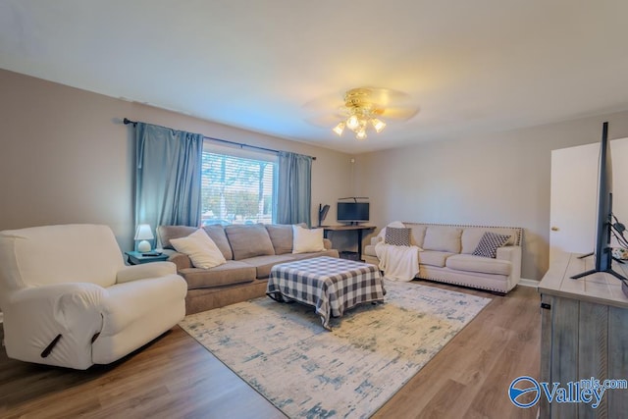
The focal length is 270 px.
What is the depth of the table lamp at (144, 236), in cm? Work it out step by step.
Edge pixels: (147, 223), (141, 252)
Physical size ≈ 32.9 cm
Size in pixels = √((147 − 141)² + (252 − 223)²) = 30 px
Distance from the camera = focal length × physical size ÷ size in pixels = 270 × 32.9 ÷ 30 = 296.1 cm
